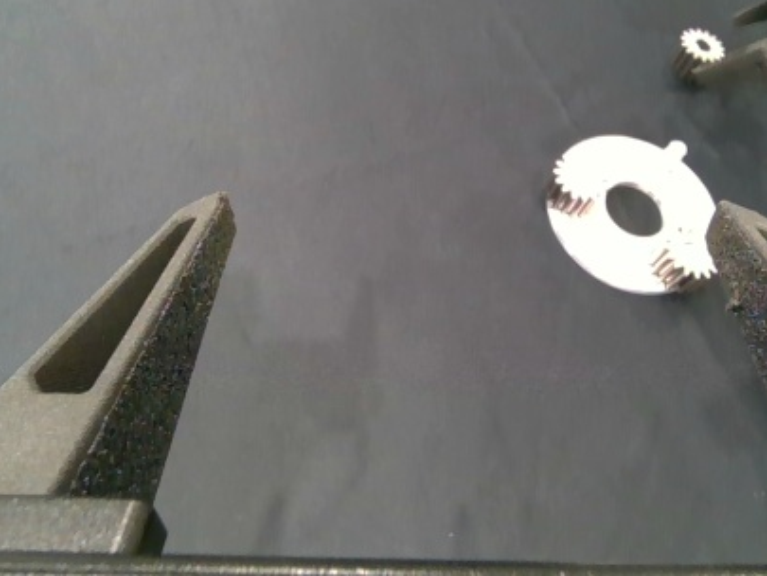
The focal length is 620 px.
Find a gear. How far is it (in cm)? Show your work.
Location: (699, 52)
Opposite edges: (675, 70), (714, 36)
Size in the image = √((714 − 675)² + (70 − 36)²) = 52 px
Physical size ≈ 4.5 cm
Distance = focal length × physical size ÷ size in the image = 620 × 4.5 ÷ 52 = 53.7 cm
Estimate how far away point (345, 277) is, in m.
0.421
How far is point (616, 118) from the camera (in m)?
0.532
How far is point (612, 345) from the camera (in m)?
0.426
